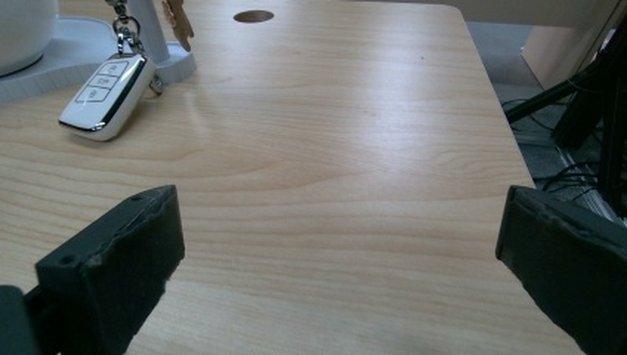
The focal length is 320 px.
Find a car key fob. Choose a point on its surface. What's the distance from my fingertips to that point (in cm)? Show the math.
Where the fingertips would meet: pixel (338, 196), depth: about 11.2 cm
Car key fob: pixel (98, 108), depth: about 20.2 cm
Forward = object depth - fingertip depth = 20.2 - 11.2 = 9.0 cm
Right of the fingertips: about -14.5 cm
Down from the fingertips: about -5.0 cm
Straight-line distance = sqrt(forward^2 + right^2 + down^2) = sqrt(9.0^2 + (-14.5)^2 + (-5.0)^2) = 17.8 cm
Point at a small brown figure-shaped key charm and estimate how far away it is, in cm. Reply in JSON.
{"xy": [179, 30], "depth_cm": 25.7}
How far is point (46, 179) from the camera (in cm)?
18.5
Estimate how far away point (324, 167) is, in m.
0.19
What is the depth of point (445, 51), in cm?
31.2
